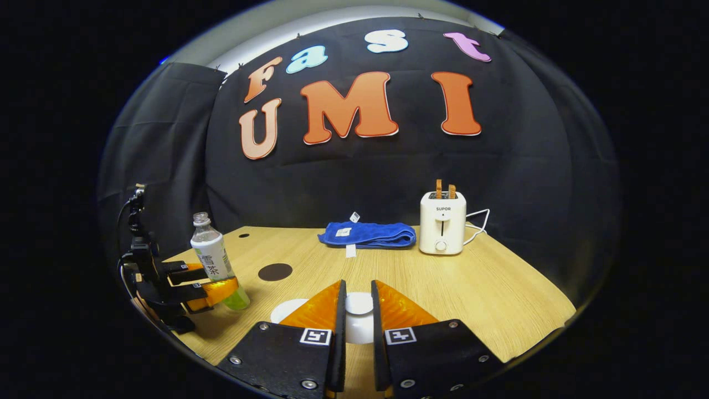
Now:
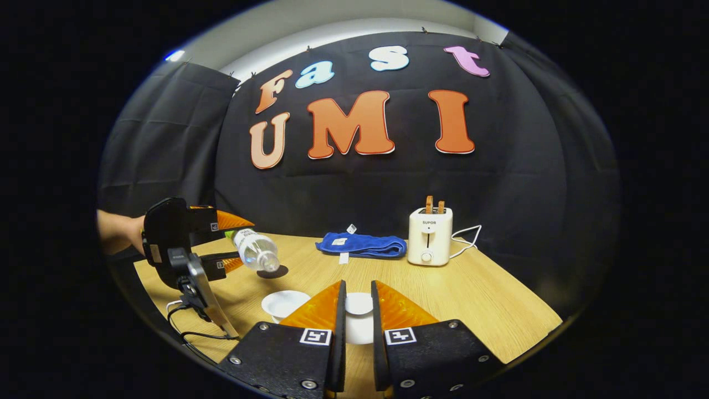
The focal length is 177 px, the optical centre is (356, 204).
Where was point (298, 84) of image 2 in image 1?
[289, 70]
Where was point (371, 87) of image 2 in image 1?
[369, 69]
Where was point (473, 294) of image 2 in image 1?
[493, 283]
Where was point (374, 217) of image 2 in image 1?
[378, 204]
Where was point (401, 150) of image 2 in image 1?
[405, 132]
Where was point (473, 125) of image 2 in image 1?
[479, 107]
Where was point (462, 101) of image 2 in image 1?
[466, 83]
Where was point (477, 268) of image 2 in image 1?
[491, 255]
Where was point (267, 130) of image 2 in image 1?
[258, 118]
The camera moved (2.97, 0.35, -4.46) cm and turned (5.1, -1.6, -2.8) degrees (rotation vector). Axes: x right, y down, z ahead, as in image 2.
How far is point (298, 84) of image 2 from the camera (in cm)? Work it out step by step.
In image 1: (289, 70)
Lens distortion: too large to triangulate
Depth ≈ 71.3 cm
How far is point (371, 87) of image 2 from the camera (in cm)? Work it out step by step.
In image 1: (369, 69)
Lens distortion: too large to triangulate
Depth ≈ 58.8 cm
